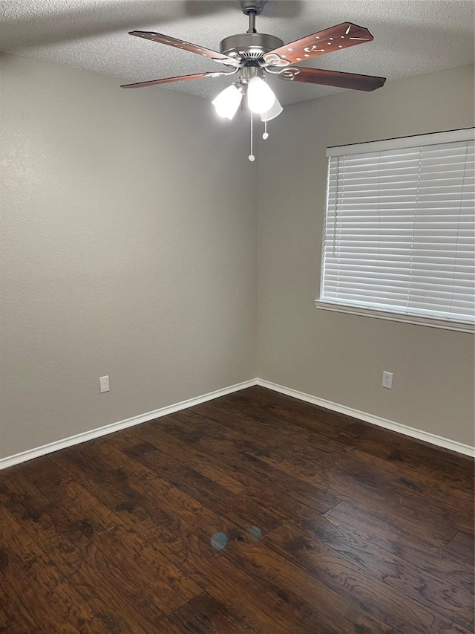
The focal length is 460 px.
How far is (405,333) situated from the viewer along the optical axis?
314 centimetres

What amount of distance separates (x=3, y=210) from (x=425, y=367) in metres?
2.80

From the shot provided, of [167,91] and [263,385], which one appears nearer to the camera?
[167,91]

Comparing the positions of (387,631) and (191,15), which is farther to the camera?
(191,15)

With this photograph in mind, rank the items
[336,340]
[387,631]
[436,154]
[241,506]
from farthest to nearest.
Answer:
1. [336,340]
2. [436,154]
3. [241,506]
4. [387,631]

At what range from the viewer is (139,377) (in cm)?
338

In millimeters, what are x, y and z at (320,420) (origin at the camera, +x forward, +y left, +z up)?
(3463, -634, -784)

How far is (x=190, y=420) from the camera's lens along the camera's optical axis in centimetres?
346

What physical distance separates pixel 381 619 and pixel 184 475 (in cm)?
132

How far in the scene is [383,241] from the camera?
320 cm

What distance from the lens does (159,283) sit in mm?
3377

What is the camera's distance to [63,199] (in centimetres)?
281

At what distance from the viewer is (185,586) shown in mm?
1879

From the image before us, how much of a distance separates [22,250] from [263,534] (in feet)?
6.76

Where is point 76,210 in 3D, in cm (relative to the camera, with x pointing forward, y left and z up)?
(288, 102, 67)

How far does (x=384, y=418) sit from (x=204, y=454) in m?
1.36

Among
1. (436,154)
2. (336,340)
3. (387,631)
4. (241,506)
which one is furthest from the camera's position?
(336,340)

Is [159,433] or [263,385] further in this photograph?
[263,385]

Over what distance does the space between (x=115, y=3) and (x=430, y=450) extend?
9.89 ft

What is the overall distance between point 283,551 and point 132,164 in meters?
2.52

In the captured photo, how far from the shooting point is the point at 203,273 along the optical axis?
3.65m

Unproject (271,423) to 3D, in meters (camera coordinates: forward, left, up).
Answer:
(3.42, -0.25, -0.80)

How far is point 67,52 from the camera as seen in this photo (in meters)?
2.48
